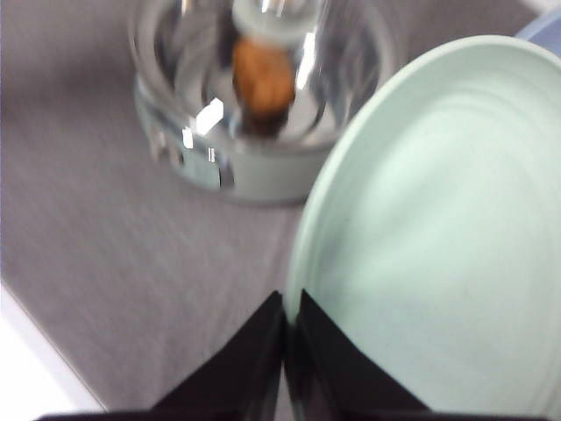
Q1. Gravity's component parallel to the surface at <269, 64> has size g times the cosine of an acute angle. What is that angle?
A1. About 89 deg

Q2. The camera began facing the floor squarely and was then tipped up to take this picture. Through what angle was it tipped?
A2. About 21 deg

